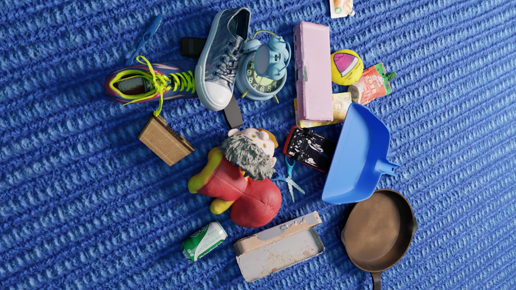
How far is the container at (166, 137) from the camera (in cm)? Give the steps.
Endpoints: (150, 117), (191, 152)
Physical size: about 11.5 cm
Size in the image = sqrt((191 - 150)^2 + (152 - 117)^2) = 54 px
Focal length: about 370 px
Depth = focal length * physical size / size in the image = 370 * 11.5 / 54 = 78.8 cm
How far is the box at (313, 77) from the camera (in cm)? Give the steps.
Endpoints: (310, 22), (314, 121)
Physical size: about 23.6 cm
Size in the image = sqrt((314 - 310)^2 + (121 - 22)^2) = 99 px
Depth = focal length * physical size / size in the image = 370 * 23.6 / 99 = 88.2 cm
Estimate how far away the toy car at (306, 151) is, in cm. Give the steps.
Endpoints: (286, 138), (332, 157)
Physical size: about 12.2 cm
Size in the image = sqrt((332 - 286)^2 + (157 - 138)^2) = 50 px
Depth = focal length * physical size / size in the image = 370 * 12.2 / 50 = 90.3 cm
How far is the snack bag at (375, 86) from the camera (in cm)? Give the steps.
Endpoints: (351, 97), (396, 73)
Physical size: about 13.3 cm
Size in the image = sqrt((396 - 351)^2 + (97 - 73)^2) = 51 px
Depth = focal length * physical size / size in the image = 370 * 13.3 / 51 = 96.5 cm
